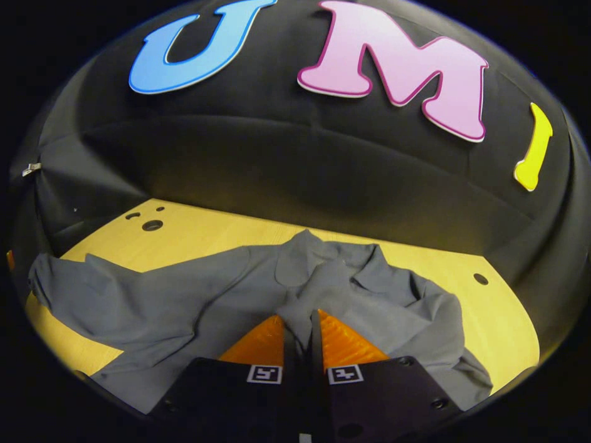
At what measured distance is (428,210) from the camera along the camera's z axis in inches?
14.66

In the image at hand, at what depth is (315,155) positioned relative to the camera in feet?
1.110

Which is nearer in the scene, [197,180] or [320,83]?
[320,83]

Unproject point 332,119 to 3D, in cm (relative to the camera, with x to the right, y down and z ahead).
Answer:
(6.0, -19.1, 28.8)

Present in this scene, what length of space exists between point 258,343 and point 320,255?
0.291 m

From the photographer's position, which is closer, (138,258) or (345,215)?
(138,258)

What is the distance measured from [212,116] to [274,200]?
231 millimetres

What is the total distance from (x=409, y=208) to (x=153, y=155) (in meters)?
0.587

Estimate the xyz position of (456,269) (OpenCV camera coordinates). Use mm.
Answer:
(402, 132, 370)

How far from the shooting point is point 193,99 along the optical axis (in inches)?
10.50

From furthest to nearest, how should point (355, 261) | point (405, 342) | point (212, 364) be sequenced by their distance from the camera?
point (355, 261), point (405, 342), point (212, 364)

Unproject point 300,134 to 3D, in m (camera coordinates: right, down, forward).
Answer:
(0.008, -0.169, 0.315)

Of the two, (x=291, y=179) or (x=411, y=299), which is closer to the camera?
(x=411, y=299)

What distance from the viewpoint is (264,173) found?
37.8cm

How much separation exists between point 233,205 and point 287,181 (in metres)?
0.150

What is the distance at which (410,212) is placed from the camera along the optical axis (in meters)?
0.385

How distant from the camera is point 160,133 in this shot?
0.314 meters

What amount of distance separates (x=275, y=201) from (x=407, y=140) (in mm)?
298

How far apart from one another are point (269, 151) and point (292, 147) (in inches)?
1.71

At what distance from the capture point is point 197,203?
0.457 m

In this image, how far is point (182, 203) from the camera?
18.36 inches

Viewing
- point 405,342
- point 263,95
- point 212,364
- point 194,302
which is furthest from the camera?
point 263,95

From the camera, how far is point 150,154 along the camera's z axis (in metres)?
0.350
